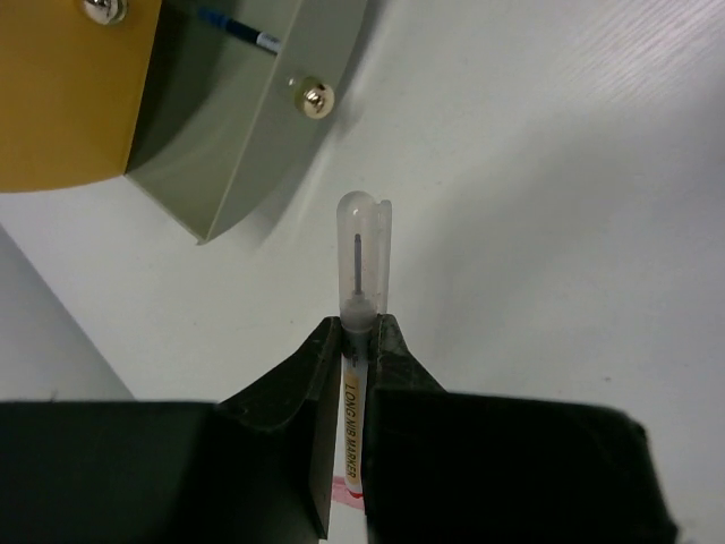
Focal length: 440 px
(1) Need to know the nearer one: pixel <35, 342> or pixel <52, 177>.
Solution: pixel <52, 177>
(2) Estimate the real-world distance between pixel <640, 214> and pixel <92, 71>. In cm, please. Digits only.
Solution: 30.9
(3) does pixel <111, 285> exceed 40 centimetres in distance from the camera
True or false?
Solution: True
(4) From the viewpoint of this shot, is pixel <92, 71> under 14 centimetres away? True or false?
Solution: False
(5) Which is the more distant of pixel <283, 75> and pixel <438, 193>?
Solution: pixel <438, 193>
